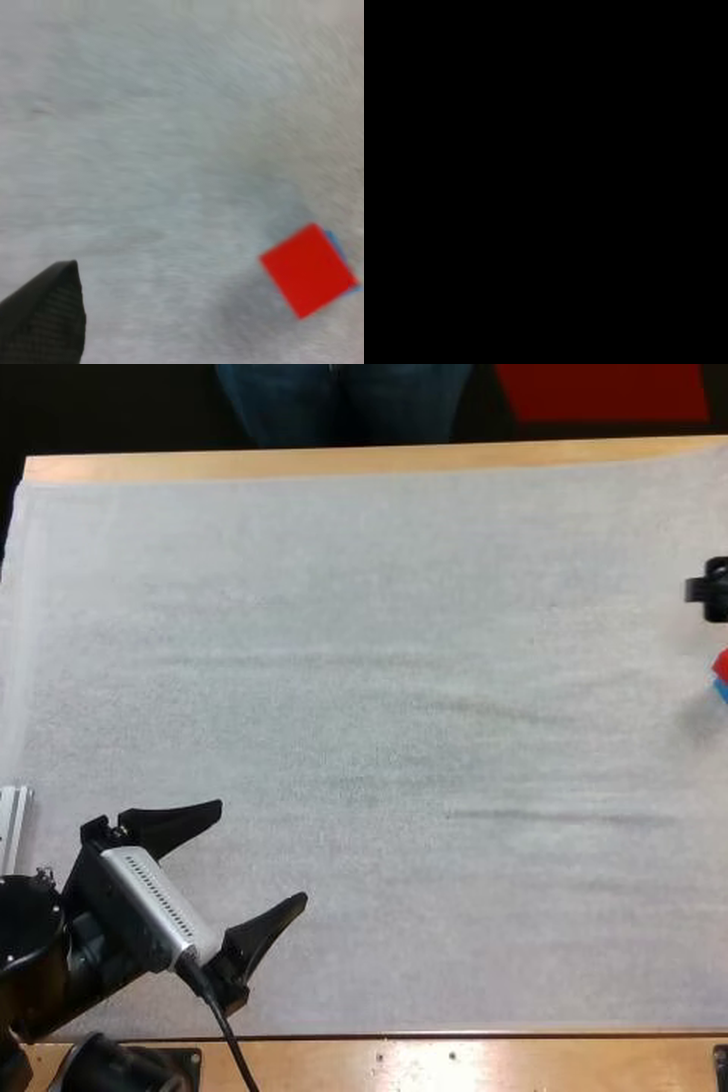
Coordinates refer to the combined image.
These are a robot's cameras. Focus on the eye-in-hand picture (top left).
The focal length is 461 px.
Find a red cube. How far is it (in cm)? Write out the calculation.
Position in the image: (308, 269)
Edge pixels: (289, 237), (331, 300)
Apparent size = sqrt((331 - 289)**2 + (300 - 237)**2) = 76 px
Real size ~ 3.9 cm
Depth = focal length * real size / apparent size = 461 * 3.9 / 76 = 23.7 cm
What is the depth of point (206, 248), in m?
0.312
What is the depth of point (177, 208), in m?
0.314
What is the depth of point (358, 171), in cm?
31.2
